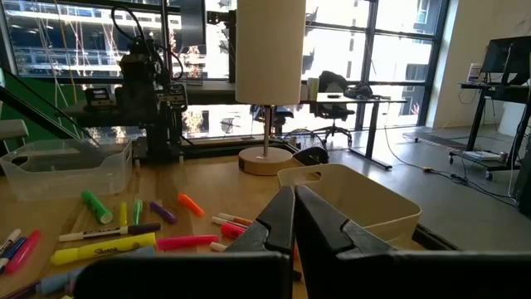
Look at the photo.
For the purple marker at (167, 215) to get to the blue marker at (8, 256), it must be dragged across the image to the left.
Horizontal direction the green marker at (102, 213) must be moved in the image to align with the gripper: right.
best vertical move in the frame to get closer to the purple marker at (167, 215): down
